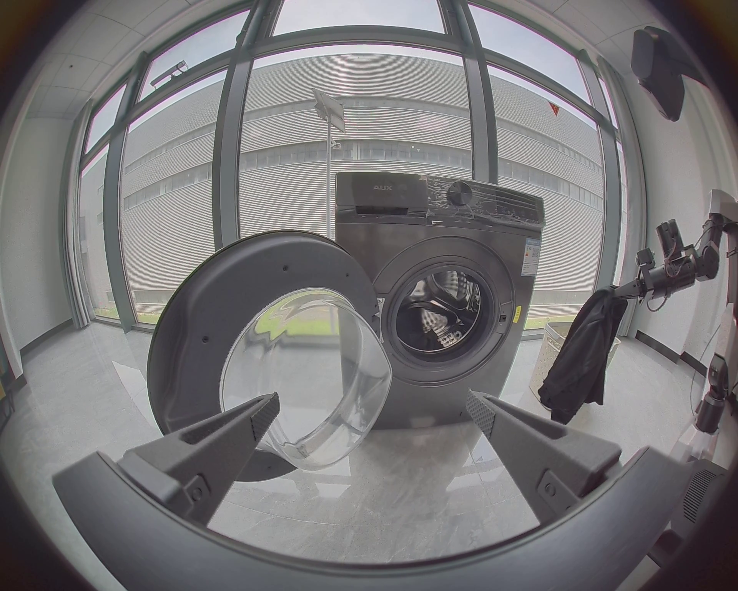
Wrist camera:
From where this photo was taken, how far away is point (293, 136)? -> About 923 millimeters.
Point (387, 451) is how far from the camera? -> Roughly 595 millimeters.
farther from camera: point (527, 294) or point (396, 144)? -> That's point (396, 144).
